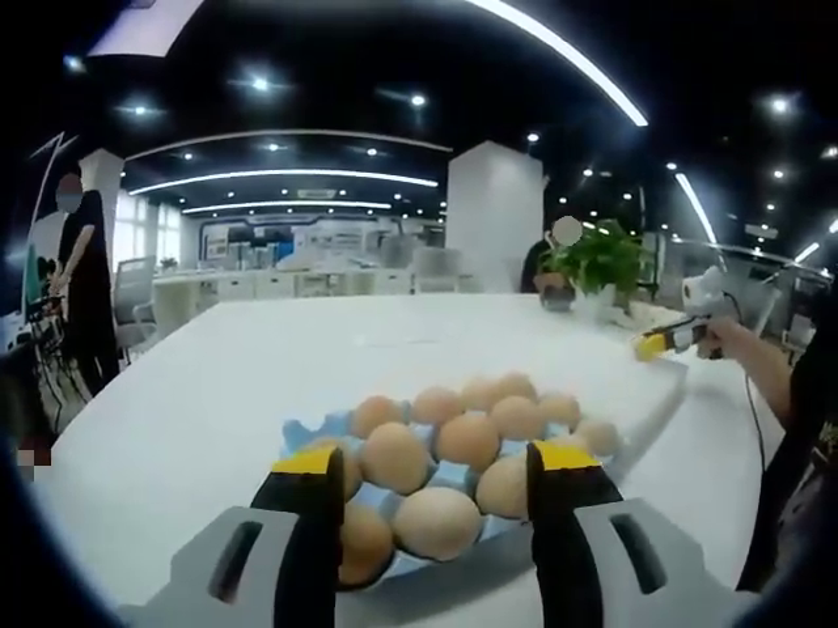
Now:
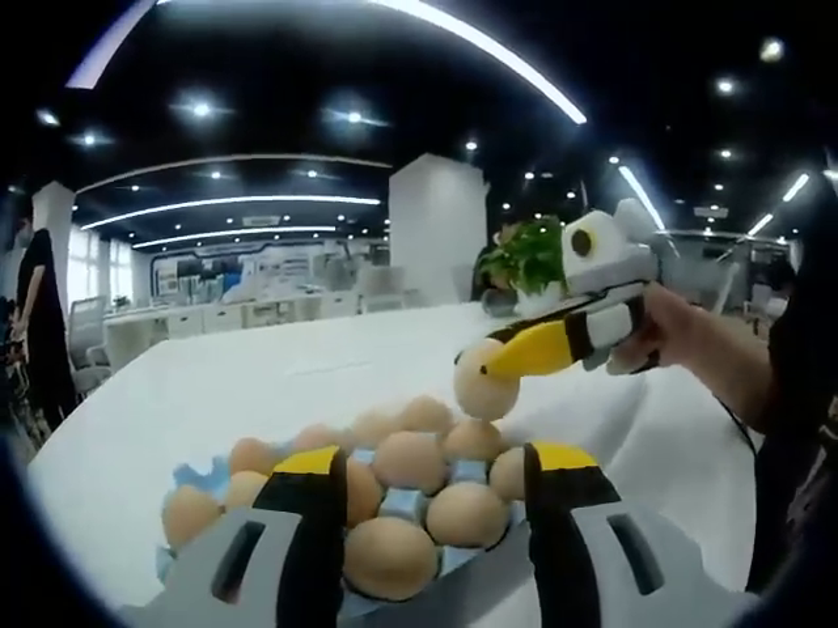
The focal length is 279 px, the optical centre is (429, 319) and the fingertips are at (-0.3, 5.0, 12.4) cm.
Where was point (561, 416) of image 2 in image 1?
[607, 408]
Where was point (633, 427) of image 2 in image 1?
[672, 421]
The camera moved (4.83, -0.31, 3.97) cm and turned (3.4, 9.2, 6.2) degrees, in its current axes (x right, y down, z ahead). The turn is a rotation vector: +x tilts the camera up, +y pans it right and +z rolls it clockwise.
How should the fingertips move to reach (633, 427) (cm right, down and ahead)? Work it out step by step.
Match in image 1: (672, 421)
Lens distortion: too large to triangulate
Depth by eye ≈ 21.3 cm
Right of the camera ≈ 20.9 cm
Down from the camera ≈ 11.1 cm
Offset = (right, down, depth) - fingertips = (20.9, 11.1, 21.3) - (-0.3, 5.0, 12.4) = (21.2, 6.1, 8.9) cm
If I closed now, would that point be between the fingertips? no
